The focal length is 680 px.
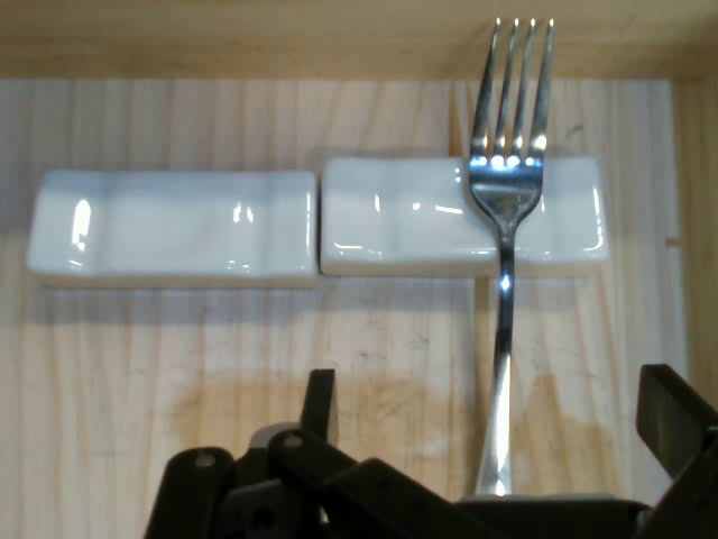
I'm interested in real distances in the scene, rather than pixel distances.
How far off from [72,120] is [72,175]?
0.033m

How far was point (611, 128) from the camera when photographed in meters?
0.277

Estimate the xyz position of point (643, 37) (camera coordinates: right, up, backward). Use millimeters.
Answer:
(103, 84, -248)

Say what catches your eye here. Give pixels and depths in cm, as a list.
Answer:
- fork (506, 224): 24.7 cm

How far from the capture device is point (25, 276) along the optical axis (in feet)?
0.882

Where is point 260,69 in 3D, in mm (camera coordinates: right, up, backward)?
(-39, 79, -271)

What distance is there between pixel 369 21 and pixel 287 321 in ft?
0.376

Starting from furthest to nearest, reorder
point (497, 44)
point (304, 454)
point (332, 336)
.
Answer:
point (332, 336)
point (497, 44)
point (304, 454)

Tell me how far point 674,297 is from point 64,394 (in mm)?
237

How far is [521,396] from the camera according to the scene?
0.259 m

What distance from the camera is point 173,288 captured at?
265mm

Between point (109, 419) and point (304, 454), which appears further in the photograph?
point (109, 419)

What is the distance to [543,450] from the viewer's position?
255 mm

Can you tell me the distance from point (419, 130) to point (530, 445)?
0.130m

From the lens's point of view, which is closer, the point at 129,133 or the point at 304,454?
the point at 304,454

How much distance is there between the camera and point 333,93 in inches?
10.98

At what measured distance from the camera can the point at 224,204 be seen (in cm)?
25.5

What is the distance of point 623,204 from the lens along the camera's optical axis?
0.272 m
